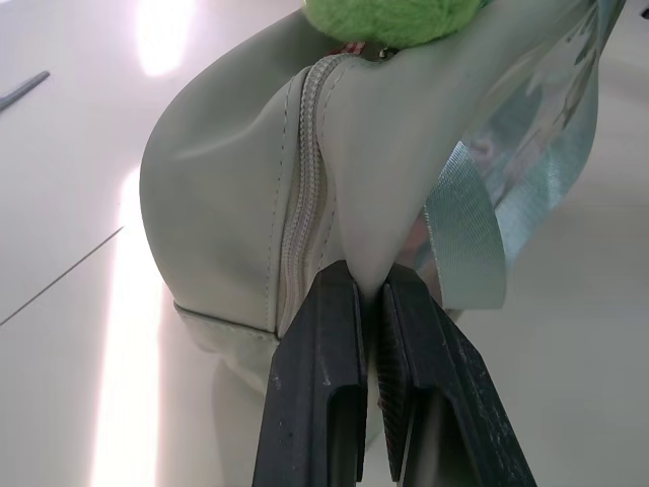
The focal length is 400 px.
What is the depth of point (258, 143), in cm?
9.8
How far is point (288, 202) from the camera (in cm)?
10.1
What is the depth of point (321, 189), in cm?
9.7
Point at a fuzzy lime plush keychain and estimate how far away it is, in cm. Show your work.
Position in the image: (400, 24)
Endpoints: (313, 24), (465, 24)
Apparent size = 465 - 313 = 152 px
True size ~ 3.7 cm
Depth = focal length * true size / apparent size = 400 * 3.7 / 152 = 9.7 cm
